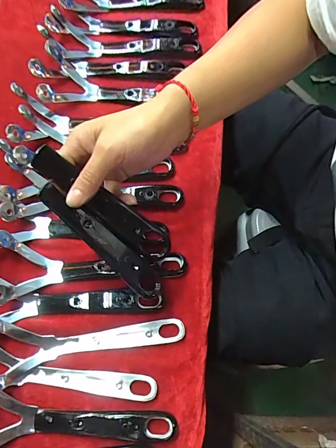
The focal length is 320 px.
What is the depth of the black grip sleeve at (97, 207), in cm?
29.9
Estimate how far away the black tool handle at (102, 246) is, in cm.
29.7
